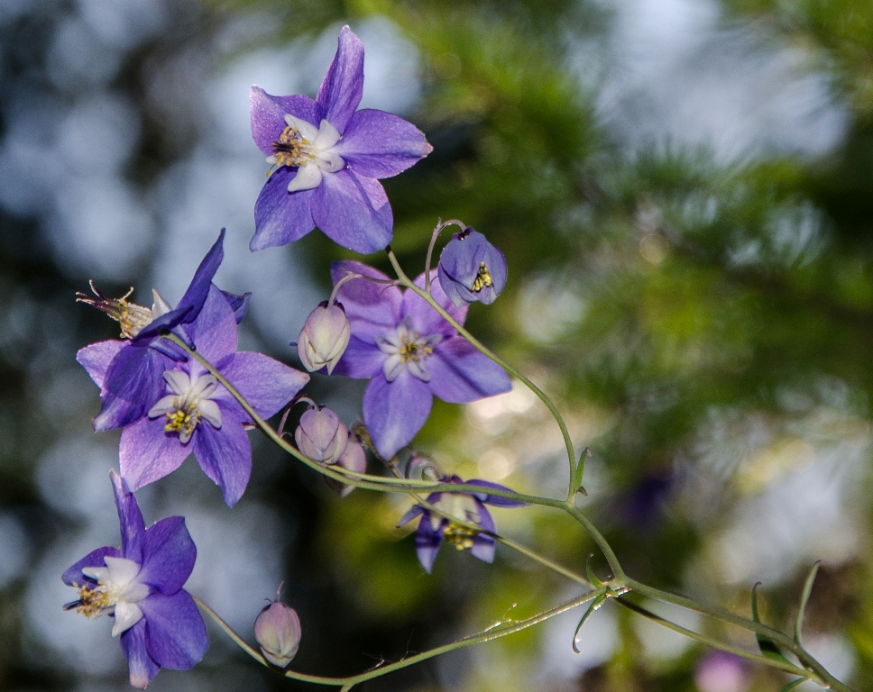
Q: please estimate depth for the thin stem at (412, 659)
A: 7.2 inches.
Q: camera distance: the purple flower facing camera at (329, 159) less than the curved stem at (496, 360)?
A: No.
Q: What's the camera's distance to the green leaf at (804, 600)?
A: 7.5 inches.
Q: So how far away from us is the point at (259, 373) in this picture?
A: 8.1 inches.
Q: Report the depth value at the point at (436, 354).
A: 9.1 inches.
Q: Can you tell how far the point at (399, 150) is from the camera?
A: 8.3 inches.
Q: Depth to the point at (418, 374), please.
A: 8.9 inches.
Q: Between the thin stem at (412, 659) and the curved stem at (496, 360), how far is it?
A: 2.0 inches.
